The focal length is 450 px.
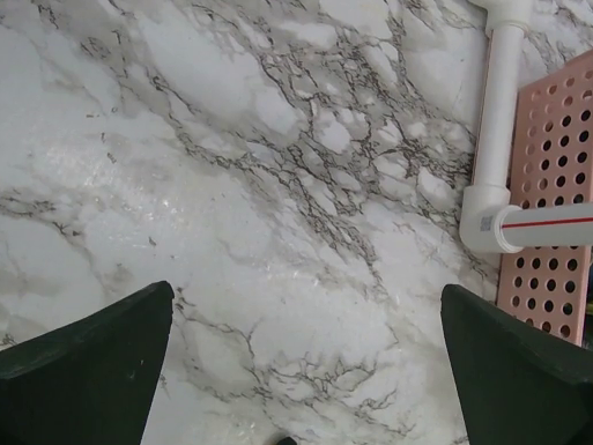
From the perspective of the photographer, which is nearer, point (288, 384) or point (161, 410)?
point (161, 410)

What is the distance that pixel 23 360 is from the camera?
0.284ft

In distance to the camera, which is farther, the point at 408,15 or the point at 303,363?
the point at 408,15

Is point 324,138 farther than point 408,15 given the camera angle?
No

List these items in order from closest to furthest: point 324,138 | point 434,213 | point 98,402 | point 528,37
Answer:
point 98,402 → point 324,138 → point 434,213 → point 528,37

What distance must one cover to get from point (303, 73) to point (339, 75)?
0.088 feet

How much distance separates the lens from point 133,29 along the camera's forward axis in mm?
280

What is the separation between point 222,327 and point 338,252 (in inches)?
3.62

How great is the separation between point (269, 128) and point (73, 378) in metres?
0.232

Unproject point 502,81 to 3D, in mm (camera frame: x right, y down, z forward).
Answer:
(156, -107, 335)

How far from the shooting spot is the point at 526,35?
1.242 feet

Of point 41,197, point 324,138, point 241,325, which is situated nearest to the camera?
point 41,197

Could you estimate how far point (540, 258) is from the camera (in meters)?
0.316

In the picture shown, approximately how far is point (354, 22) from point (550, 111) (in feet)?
0.533

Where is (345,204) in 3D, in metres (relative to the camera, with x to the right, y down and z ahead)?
(0.034, -0.013, 0.317)

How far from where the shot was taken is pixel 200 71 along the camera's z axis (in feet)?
0.955

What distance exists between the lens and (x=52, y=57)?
26.6cm

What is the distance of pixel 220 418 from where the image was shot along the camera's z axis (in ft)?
0.927

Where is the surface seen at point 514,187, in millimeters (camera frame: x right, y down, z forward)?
(175, -28, 351)

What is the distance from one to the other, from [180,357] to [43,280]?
3.47 inches

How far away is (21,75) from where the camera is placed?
10.25 inches

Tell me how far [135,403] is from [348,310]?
0.208 metres

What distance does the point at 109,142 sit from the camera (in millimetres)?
272
